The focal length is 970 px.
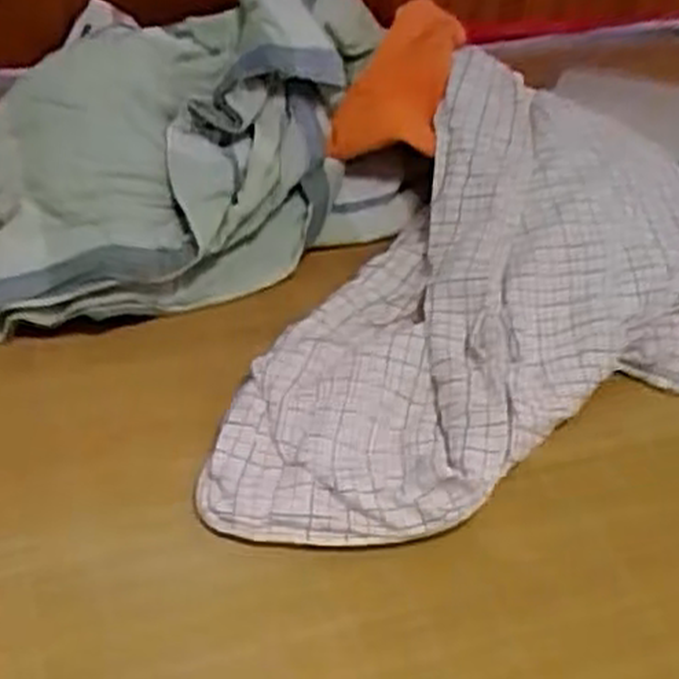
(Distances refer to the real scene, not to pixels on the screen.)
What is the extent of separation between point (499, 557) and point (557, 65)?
815 mm

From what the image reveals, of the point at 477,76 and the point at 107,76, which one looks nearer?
the point at 107,76

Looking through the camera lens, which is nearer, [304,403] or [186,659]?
[186,659]

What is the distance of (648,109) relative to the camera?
127.5 cm

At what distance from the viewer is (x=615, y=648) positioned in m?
0.633

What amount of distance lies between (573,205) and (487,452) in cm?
30.1

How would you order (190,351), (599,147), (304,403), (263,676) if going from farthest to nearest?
1. (599,147)
2. (190,351)
3. (304,403)
4. (263,676)

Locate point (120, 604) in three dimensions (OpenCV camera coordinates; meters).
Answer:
(-0.142, 0.172, 0.625)

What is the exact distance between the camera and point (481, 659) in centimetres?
61.9

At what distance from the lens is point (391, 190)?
100.1cm

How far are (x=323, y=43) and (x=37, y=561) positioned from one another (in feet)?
1.879

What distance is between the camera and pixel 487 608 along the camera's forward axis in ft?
2.138

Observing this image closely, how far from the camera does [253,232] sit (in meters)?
0.910

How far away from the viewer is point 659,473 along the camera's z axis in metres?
0.760

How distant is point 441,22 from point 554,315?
0.422 meters

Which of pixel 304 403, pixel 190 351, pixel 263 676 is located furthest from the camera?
pixel 190 351

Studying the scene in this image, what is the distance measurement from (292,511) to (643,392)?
13.29 inches

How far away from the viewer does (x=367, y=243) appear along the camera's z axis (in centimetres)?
97.9

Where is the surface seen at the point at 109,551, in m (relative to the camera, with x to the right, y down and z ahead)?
(-0.160, 0.148, 0.669)

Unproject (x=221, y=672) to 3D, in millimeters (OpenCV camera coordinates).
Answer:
(-72, 204, 587)

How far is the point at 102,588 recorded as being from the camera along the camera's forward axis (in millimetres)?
634

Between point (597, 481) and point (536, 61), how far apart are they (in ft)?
2.343

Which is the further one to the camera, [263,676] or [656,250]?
[656,250]
